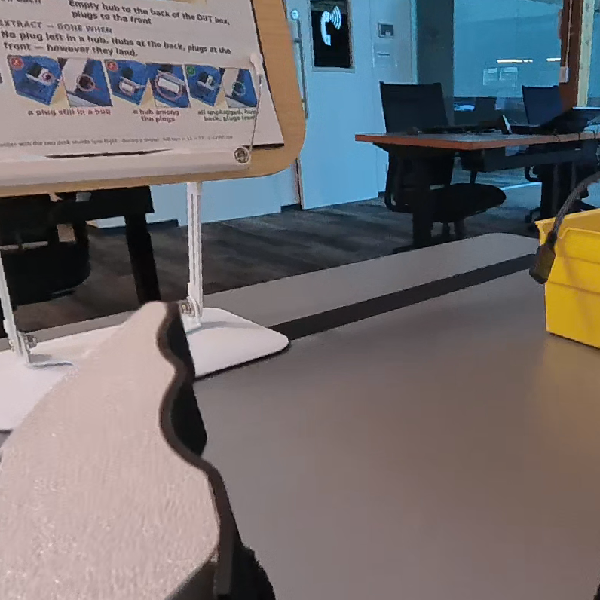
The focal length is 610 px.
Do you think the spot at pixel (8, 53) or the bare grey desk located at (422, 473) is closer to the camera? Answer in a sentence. When the spot at pixel (8, 53) and the bare grey desk located at (422, 473) are compared by distance to the camera, the closer is the bare grey desk located at (422, 473).
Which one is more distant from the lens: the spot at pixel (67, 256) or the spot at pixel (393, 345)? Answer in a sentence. Ranking the spot at pixel (67, 256) and the spot at pixel (393, 345) by depth, the farther comes out as the spot at pixel (67, 256).
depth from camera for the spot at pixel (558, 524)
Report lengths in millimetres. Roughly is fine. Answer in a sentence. The spot at pixel (558, 524) is at a depth of 272 mm.
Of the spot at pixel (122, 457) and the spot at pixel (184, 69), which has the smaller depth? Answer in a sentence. From the camera's viewpoint, the closer of the spot at pixel (122, 457) and the spot at pixel (184, 69) is the spot at pixel (122, 457).
